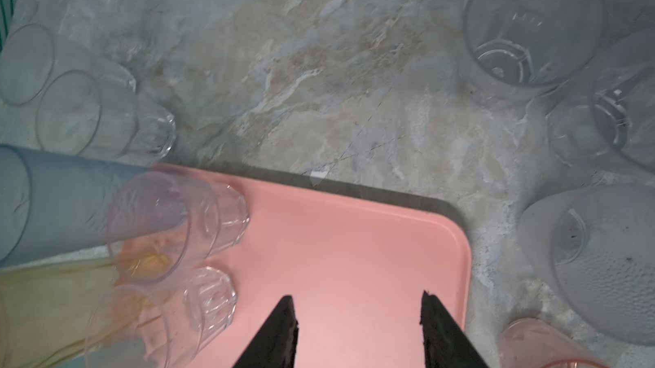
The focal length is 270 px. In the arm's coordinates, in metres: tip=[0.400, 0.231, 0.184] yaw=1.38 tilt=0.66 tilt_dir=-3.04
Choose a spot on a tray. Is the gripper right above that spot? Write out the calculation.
Tray: pixel (355, 256)
Going straight down, the gripper lands at: (391, 242)
Gap right in the image ≈ -0.035 m
Gap up in the image ≈ -0.014 m
Image right, in the arm's axes = (cos(yaw), sin(yaw)) = (cos(1.38), sin(1.38)) = (0.190, 0.982)
Image up, in the arm's axes = (-sin(yaw), cos(yaw)) = (-0.982, 0.190)
Move = gap right · image right + gap up · image up = -0.035 · (0.190, 0.982) + (-0.014) · (-0.982, 0.190) = (0.007, -0.037) m
New position = tip + move = (0.400, 0.231) + (0.007, -0.037) = (0.407, 0.194) m
Length of the move = √(0.007² + (-0.037)²) = 0.038 m
Lined up (within 0.02 m)? 0.038 ≥ 0.02, so no
